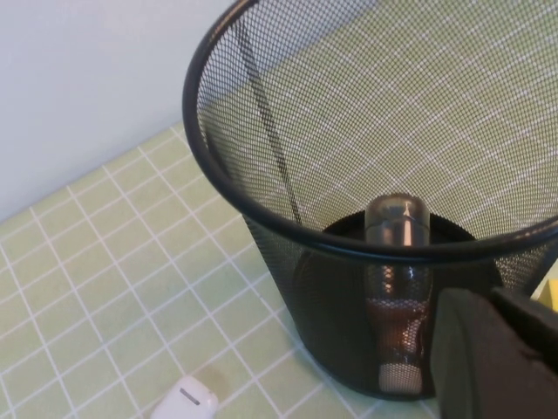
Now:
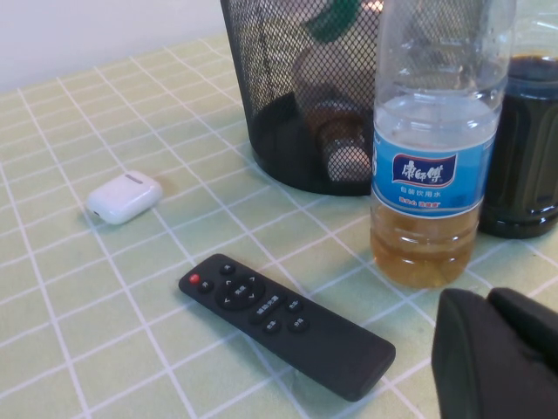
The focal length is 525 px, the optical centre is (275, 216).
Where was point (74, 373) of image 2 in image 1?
out of view
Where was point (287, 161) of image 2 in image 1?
[338, 367]
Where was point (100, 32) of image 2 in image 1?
[104, 133]
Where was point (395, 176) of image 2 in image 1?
out of view
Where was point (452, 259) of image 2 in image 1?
out of view
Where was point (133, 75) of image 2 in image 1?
[149, 183]
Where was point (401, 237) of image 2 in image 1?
out of view
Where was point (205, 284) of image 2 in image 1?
out of view
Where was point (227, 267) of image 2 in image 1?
out of view
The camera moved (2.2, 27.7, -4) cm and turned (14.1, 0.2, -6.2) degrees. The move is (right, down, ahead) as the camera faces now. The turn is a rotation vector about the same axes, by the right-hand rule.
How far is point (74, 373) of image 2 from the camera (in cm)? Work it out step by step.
Same point in image 1: out of view, so can't triangulate
Depth by eye ≈ 31.4 cm
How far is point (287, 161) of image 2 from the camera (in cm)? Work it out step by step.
Same point in image 1: (338, 367)
Lens distortion: small
Without the rotation = (338, 367) rotated by (-14.1, -0.2, 6.2) degrees = (317, 527)
Shift in y = 527 - 161 = 366 px
Pixels from centre = 527 - 216 = 311 px
Depth = (focal length × move down - pixels from centre × move ahead) / shift = (525 × 27.7 - 311 × (-4)) / 366 = (14542.5 - (-1244)) / 366 = 15786.5 / 366 = 43.1 cm
